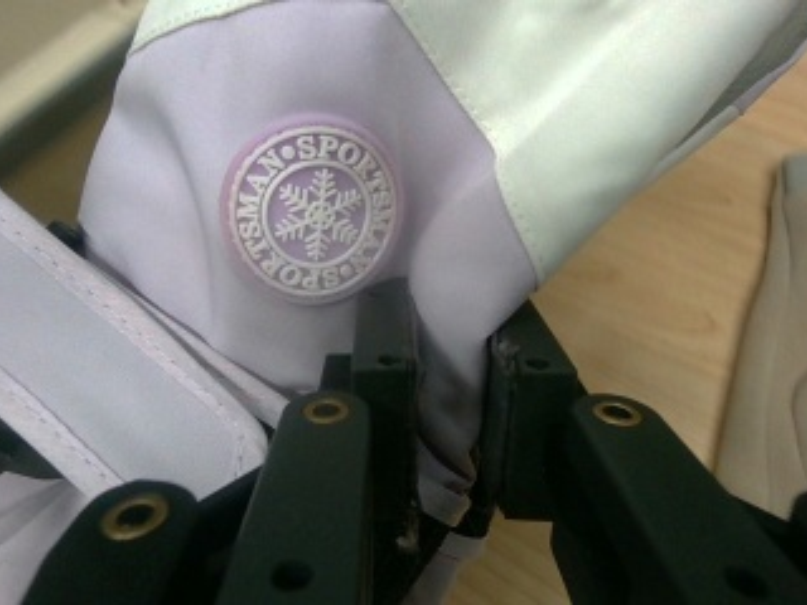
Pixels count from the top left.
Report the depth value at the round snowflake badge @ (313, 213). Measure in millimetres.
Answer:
84 mm
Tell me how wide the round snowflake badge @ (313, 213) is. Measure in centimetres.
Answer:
2.6 cm
